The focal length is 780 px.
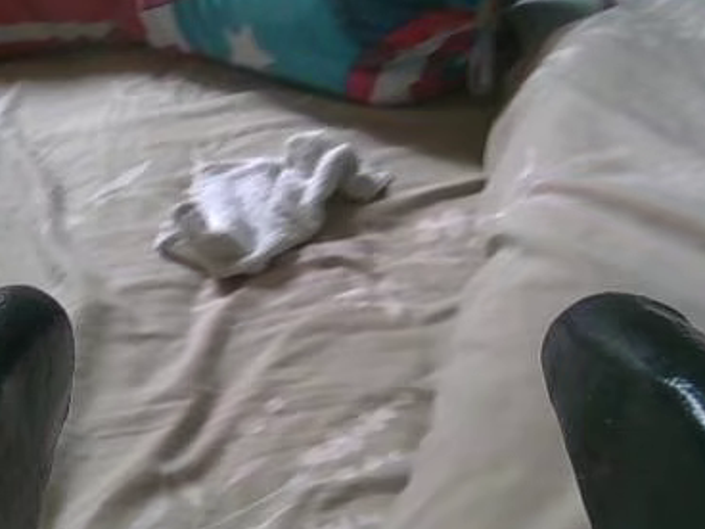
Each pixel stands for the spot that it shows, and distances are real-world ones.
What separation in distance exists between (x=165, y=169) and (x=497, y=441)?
0.495 meters

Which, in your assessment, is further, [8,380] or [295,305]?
[295,305]

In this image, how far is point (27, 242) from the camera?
0.641 metres

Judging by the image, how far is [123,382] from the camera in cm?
49.2

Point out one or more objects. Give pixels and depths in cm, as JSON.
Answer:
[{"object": "white sock", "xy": [261, 209], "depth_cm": 61.6}]

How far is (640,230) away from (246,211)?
316mm

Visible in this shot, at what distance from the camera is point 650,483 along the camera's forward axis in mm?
82

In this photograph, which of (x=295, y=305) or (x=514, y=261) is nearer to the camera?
(x=514, y=261)

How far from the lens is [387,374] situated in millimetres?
487

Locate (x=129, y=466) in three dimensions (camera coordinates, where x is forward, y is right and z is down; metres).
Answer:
(0.433, -0.130, 0.118)

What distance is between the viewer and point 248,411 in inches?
18.41

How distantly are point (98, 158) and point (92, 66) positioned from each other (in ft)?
0.720

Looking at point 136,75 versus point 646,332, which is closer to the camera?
point 646,332

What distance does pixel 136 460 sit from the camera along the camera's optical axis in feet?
1.429

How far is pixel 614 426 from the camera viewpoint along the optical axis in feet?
0.292

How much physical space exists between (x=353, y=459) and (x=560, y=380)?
1.123 ft

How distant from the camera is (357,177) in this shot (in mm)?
647

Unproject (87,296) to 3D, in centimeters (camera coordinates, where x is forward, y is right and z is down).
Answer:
(57.0, -20.4, 2.4)
